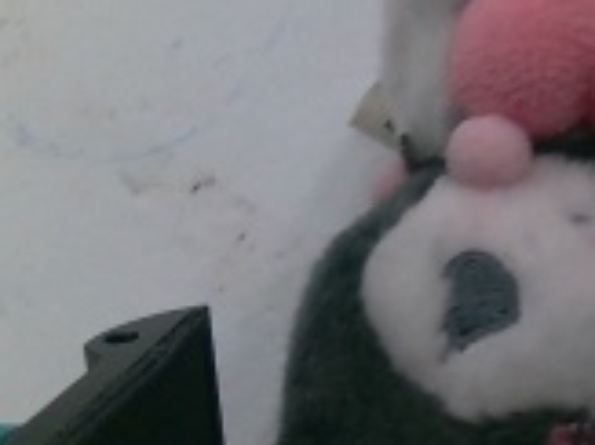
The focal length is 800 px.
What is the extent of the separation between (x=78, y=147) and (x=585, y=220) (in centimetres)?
12.2

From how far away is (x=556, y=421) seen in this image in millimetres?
75

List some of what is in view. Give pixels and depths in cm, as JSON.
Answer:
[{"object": "plush toy", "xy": [534, 417], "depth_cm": 7.5}]

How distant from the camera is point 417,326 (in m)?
0.08

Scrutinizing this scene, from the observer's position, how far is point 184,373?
9.2 cm

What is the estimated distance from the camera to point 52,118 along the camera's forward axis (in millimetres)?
184

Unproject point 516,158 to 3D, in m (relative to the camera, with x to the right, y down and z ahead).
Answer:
(0.025, -0.007, 0.088)

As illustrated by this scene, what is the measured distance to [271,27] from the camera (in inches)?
6.74

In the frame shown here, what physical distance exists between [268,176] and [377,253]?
74 mm

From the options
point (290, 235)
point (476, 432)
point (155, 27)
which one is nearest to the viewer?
point (476, 432)

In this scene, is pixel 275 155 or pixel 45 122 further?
pixel 45 122

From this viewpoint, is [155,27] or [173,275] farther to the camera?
[155,27]

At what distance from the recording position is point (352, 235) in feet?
0.31

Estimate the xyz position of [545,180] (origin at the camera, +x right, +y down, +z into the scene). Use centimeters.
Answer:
(2.8, -0.5, 8.9)

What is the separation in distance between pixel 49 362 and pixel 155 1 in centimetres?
7.9

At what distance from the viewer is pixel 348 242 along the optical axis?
93mm

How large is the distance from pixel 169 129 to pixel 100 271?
3.2 cm

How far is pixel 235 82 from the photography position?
170mm
